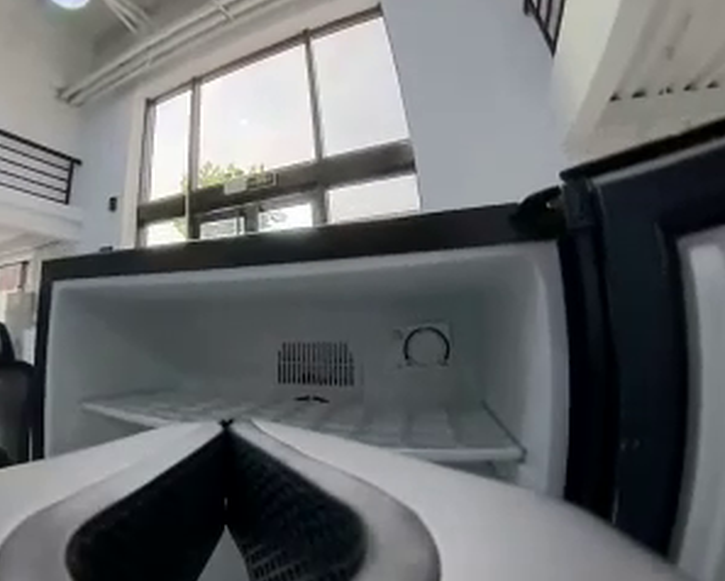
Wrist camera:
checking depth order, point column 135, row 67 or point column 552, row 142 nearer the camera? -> Point column 552, row 142.
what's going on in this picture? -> a pale gripper with dark textured pads is in front of an open freezer compartment with a shelf inside, and there's a big window on the wall behind it.
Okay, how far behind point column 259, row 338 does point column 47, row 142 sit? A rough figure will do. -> 3.2 m.
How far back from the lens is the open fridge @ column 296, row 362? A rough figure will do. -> 0.4 m.
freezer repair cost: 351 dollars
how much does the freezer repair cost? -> 351 dollars
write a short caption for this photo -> a gripper reaches toward an open, empty-looking freezer in a bright room with tall windows.
